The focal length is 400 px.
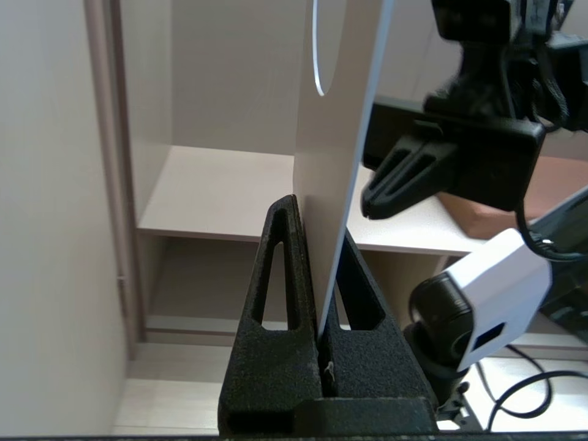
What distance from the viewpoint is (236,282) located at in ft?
3.971

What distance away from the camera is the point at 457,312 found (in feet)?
1.343

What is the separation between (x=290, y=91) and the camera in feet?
3.859

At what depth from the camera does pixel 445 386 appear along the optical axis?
1.507 ft

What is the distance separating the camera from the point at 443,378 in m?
0.452

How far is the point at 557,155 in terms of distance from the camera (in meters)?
1.329

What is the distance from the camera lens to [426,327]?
0.437 meters
